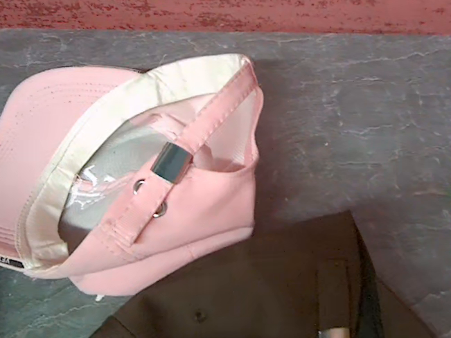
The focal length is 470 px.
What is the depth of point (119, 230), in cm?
26.2
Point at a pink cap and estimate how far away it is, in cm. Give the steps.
Pixel: (106, 156)
Endpoints: (79, 67), (99, 293)
Size in the image = sqrt((99 - 79)^2 + (293 - 67)^2) = 227 px
True size ≈ 18.1 cm
Distance from the camera = focal length * true size / size in the image = 470 * 18.1 / 227 = 37.5 cm
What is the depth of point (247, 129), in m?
0.325
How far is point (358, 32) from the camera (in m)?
0.494
